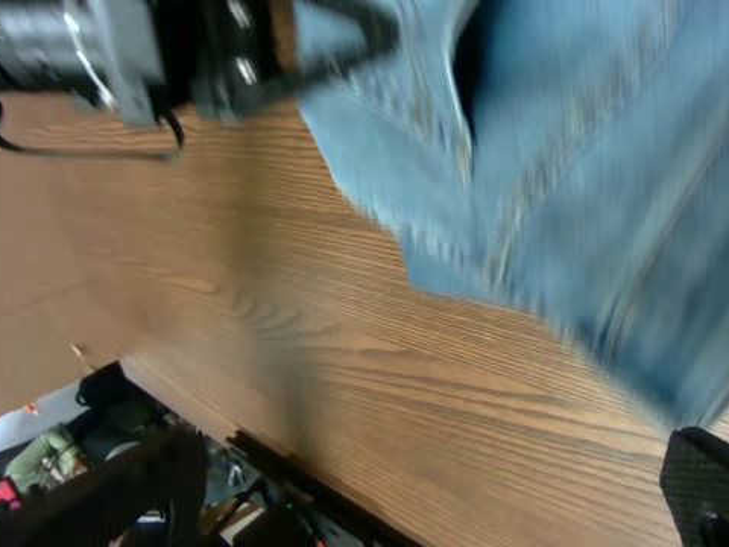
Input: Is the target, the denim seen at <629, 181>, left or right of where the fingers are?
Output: Right
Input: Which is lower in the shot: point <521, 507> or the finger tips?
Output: Point <521, 507>
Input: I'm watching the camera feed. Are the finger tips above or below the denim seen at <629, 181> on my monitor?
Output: Below
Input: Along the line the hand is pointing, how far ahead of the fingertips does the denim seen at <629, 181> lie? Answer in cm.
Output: 13.0 centimetres
